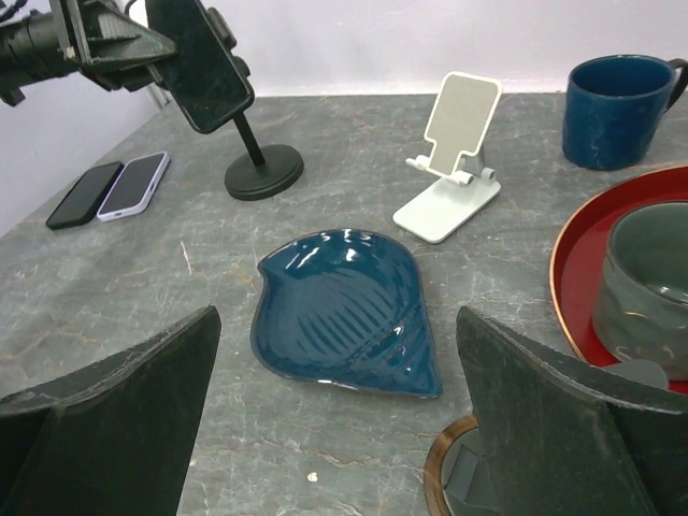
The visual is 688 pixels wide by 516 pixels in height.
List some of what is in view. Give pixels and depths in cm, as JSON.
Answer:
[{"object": "phone", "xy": [204, 65], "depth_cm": 42.8}]

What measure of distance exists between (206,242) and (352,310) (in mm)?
231

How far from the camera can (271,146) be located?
0.61m

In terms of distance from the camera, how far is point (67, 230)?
61.4 centimetres

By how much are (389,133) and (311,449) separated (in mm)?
430

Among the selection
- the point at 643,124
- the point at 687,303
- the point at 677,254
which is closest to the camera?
the point at 687,303

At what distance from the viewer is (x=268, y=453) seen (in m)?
0.31

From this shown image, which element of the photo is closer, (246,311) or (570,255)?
(570,255)

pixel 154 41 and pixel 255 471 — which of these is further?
pixel 154 41

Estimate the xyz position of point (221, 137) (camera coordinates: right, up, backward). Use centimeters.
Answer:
(-20.3, 20.6, -70.7)

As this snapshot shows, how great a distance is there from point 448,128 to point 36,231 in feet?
2.04

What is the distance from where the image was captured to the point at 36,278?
54.5 cm

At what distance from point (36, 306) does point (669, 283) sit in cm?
64.6

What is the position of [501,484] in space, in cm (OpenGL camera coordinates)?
(4.2, -5.9, -11.0)

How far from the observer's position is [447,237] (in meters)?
0.42

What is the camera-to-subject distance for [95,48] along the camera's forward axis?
40.5cm

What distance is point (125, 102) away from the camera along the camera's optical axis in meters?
0.87

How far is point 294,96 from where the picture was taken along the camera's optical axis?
29.54 inches
